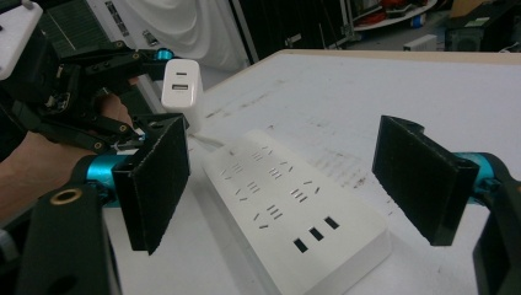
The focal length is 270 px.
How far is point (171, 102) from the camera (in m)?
0.207
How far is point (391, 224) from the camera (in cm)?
20.9
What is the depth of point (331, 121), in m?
0.360
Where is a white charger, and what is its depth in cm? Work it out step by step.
Position in the image: (181, 94)
Opposite edges: (161, 95), (199, 97)
Size in pixels = √((199 − 161)² + (97 − 95)²) = 38 px
True size ≈ 2.9 cm
Depth = focal length × true size ÷ size in pixels = 270 × 2.9 ÷ 38 = 20.6 cm
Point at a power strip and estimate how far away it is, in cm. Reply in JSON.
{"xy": [315, 234], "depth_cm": 19.0}
